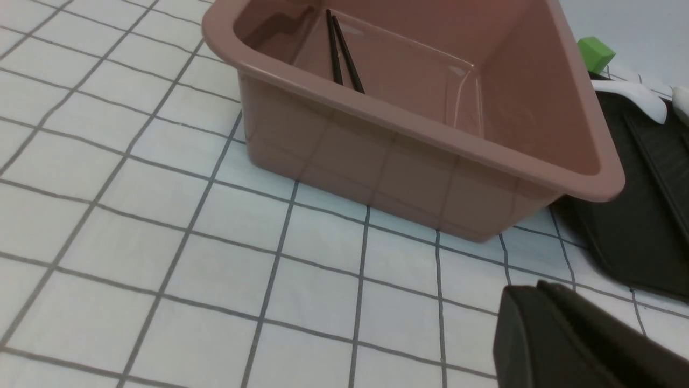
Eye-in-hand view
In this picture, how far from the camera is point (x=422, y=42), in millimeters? 475 millimeters from the camera.
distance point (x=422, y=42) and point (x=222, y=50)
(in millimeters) Just about 301 millimeters.
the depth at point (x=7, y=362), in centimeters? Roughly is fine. Maybe 19 centimeters.
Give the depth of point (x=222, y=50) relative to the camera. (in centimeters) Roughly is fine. I'd say 22 centimeters.
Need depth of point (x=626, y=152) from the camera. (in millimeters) That's 458 millimeters.
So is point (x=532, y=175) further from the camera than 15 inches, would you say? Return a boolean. False
